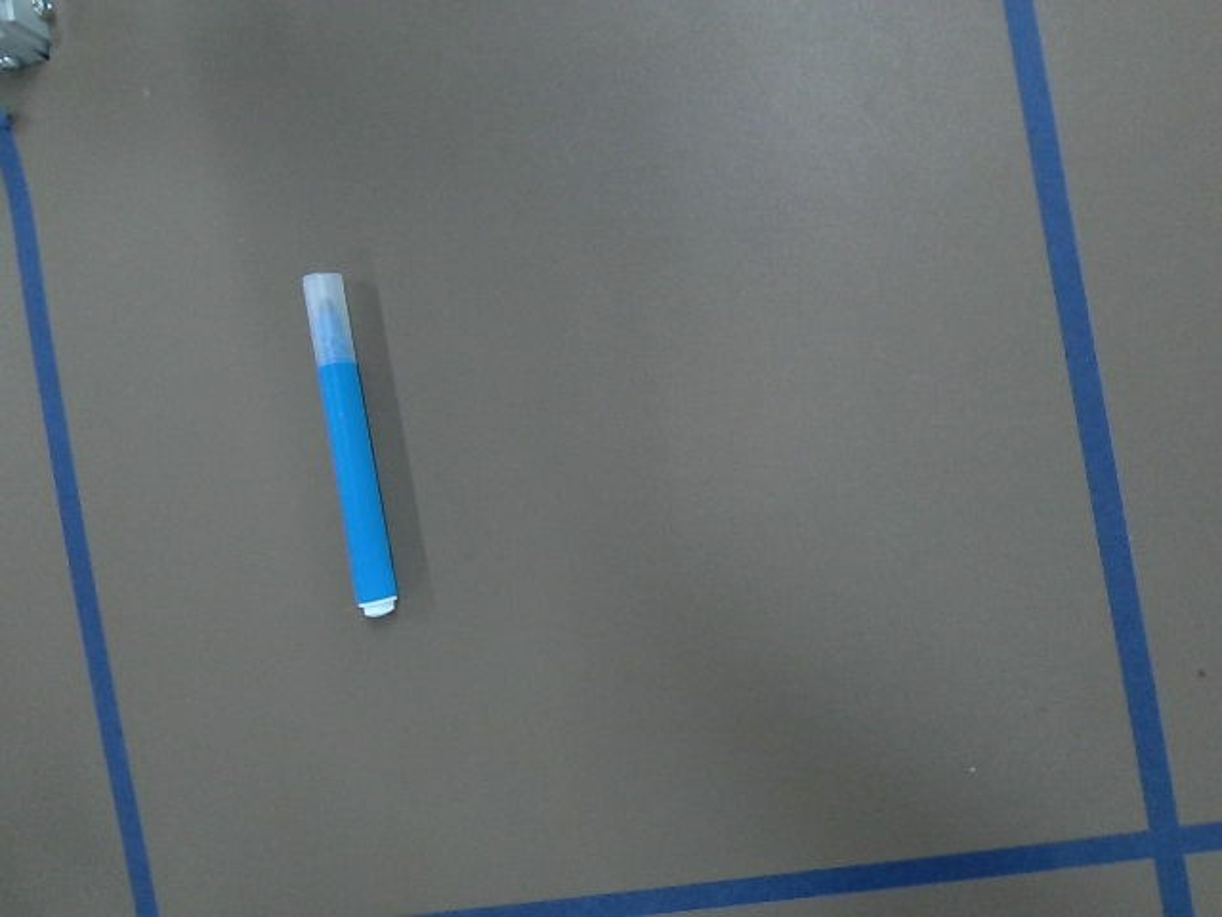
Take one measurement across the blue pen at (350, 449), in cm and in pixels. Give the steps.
Physical size ~ 13.4 cm
Endpoints: (319, 274), (380, 616)
Apparent size = sqrt((380 - 319)**2 + (616 - 274)**2) = 347 px
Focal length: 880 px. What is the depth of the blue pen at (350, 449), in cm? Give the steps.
Depth = focal length * physical size / apparent size = 880 * 13.4 / 347 = 34.0 cm
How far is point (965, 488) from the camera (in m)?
0.32
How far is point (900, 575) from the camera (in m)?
0.32
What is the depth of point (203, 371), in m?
0.36
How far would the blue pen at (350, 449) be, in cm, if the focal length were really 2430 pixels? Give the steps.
Depth = focal length * physical size / apparent size = 2430 * 13.4 / 347 = 93.8 cm
